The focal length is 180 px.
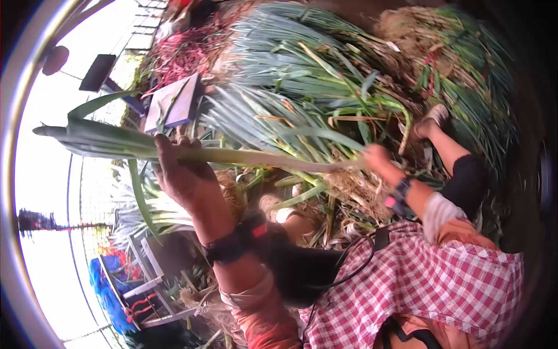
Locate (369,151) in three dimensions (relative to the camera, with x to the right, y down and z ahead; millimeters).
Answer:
(246, -82, 442)

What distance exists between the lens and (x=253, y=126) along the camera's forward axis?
0.677 m

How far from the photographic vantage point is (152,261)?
50.9cm

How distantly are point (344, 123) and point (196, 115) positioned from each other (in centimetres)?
69.4

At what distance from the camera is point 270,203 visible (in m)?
0.665

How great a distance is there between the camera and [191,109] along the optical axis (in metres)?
0.790

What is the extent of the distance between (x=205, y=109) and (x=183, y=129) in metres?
0.186

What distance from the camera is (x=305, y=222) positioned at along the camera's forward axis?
0.610 metres

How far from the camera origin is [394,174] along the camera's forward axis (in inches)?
14.25

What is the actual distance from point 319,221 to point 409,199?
400 mm

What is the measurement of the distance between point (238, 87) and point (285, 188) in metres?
0.494

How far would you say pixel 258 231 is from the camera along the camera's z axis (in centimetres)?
22.6

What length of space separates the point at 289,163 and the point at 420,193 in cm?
28.0

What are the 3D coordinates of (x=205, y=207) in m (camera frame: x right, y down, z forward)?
(-0.085, 0.030, 0.193)

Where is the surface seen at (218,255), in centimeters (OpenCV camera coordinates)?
(-7.6, 9.3, 20.4)

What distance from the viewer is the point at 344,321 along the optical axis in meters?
0.176

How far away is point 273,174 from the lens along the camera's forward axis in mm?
699
